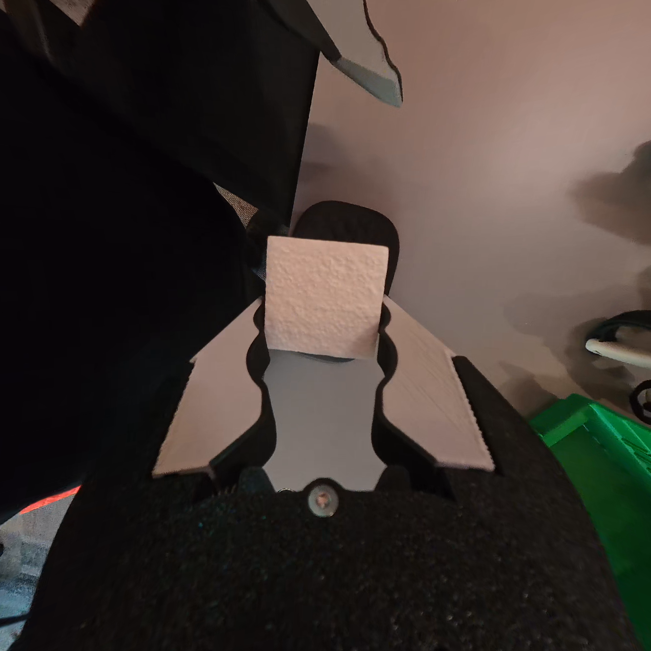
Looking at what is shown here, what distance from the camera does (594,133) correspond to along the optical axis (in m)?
0.292

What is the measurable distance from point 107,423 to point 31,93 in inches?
8.05

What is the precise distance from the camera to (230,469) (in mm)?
65

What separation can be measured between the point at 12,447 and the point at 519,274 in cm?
45.9

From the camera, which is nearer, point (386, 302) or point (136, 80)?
point (386, 302)

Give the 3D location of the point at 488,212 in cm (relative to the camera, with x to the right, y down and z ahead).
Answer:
(18.6, -12.9, 31.3)

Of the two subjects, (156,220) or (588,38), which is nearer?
(156,220)

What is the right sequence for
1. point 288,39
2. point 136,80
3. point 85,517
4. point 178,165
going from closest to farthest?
1. point 85,517
2. point 136,80
3. point 178,165
4. point 288,39

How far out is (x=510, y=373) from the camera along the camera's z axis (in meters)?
0.343

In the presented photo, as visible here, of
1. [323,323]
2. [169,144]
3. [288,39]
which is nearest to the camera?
[323,323]

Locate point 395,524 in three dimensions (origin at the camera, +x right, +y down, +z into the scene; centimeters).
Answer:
(1.2, 3.5, 4.8)

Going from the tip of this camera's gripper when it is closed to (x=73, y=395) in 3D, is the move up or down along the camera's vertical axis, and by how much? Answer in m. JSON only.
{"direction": "down", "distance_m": 0.059}

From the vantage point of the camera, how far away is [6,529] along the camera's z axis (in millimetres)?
1416

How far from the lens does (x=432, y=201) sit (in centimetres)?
31.5

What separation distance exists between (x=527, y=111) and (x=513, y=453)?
1.268ft

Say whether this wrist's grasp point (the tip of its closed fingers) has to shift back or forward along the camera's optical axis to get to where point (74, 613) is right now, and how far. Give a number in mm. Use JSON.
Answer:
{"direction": "back", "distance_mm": 112}

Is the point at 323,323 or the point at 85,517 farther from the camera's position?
the point at 323,323

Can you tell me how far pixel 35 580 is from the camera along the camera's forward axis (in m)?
1.467

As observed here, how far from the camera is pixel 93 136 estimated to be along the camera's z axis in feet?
0.544

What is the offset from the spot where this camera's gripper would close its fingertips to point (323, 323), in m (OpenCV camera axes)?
(0.000, 0.013, -0.037)

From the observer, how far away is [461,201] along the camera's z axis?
313mm

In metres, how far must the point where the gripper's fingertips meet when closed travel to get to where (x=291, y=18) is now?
0.140

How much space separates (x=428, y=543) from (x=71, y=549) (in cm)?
6.2

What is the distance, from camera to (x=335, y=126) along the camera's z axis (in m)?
0.308

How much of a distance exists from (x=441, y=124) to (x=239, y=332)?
0.338 meters

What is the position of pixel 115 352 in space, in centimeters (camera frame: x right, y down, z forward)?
(-15.1, 1.9, 19.7)

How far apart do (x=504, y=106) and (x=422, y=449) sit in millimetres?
388
